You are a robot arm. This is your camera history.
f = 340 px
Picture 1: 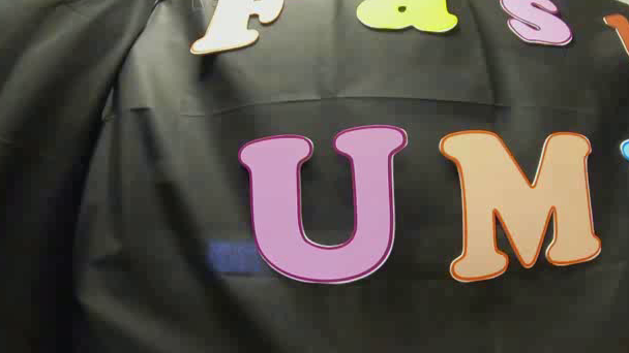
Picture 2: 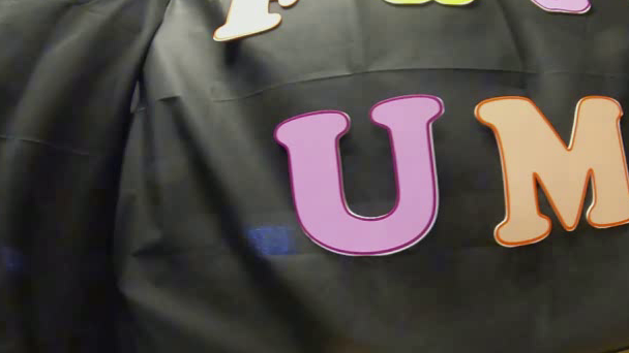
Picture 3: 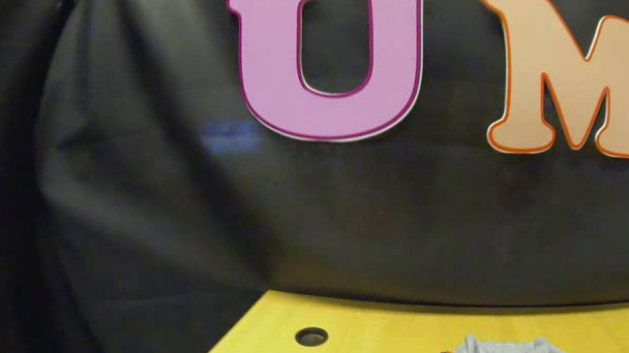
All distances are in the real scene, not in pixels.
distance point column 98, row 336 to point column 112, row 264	209 millimeters
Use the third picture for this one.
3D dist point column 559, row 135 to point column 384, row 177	245 millimeters
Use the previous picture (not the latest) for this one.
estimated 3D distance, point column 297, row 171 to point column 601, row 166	603 millimeters
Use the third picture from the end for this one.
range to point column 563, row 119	565 millimeters
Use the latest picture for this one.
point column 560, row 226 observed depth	383 millimeters
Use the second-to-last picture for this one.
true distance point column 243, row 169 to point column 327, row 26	419 millimeters
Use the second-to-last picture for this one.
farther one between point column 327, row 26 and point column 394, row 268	point column 327, row 26
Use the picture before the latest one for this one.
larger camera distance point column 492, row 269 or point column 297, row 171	point column 297, row 171
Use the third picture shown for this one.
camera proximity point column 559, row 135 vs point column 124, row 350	point column 559, row 135
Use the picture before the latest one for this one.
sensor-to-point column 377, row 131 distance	610 millimeters
